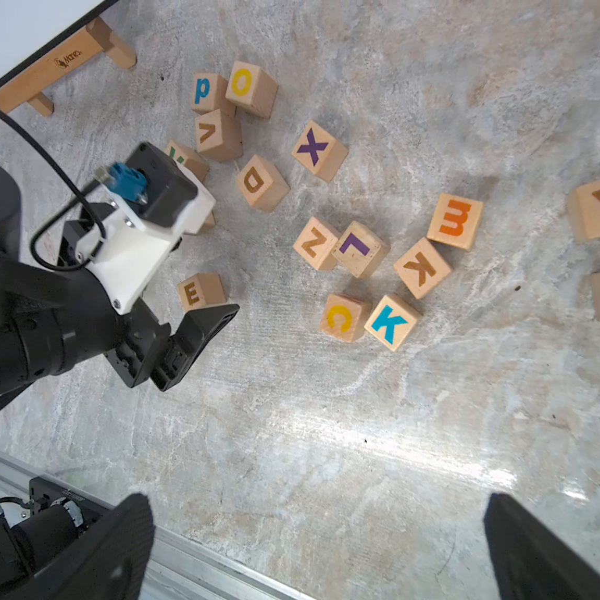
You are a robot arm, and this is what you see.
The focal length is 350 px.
The light-wood letter block near x=394, y=320 measures 3.0 centimetres across.
